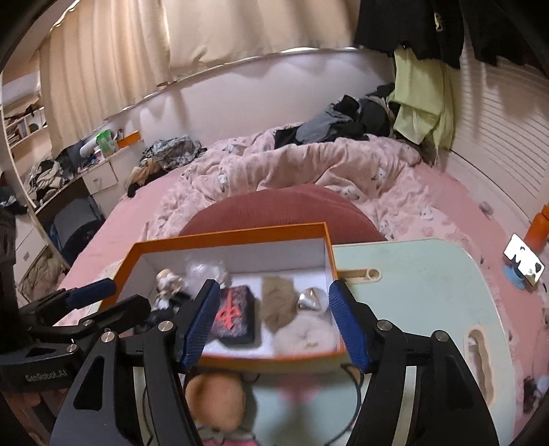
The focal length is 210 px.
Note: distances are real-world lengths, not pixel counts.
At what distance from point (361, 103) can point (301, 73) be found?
1.358ft

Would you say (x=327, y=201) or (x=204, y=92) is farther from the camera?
(x=204, y=92)

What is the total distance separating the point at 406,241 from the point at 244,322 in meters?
0.22

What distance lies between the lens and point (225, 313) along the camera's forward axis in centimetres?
18.4

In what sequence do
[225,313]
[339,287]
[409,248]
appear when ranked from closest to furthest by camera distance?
[339,287], [225,313], [409,248]

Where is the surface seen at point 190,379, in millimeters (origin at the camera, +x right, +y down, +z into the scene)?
(-71, 129, 140)

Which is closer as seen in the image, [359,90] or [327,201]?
[327,201]

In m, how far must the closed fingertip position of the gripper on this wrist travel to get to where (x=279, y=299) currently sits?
0.05

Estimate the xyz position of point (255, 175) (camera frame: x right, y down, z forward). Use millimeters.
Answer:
(-46, -148, 559)

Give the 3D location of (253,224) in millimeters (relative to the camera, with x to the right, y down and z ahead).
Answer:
(-26, -9, 293)

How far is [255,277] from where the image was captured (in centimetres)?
24.4

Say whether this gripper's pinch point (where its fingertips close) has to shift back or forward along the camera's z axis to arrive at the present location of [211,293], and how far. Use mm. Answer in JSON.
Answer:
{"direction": "back", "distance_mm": 30}

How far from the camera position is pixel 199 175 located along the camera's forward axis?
2.969 ft

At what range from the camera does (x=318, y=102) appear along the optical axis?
1.10 metres

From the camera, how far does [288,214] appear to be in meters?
0.30

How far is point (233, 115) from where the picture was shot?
3.931 feet

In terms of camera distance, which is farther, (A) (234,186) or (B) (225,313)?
(A) (234,186)

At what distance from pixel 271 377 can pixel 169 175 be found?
1.33 meters

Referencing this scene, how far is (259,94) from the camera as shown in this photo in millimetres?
1107

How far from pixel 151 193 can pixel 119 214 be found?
21.9 centimetres

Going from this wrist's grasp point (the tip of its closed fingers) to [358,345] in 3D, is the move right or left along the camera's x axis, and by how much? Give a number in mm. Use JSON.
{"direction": "right", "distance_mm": 32}

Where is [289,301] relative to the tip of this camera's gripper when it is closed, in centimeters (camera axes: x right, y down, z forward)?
(1.3, 2.5, 4.7)

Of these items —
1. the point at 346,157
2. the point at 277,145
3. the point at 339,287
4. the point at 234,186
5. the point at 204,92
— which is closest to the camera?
the point at 339,287

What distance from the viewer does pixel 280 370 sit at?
141 millimetres

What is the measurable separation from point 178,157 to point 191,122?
0.856 ft

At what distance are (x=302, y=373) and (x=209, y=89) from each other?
1.45m

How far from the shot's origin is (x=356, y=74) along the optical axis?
959 millimetres
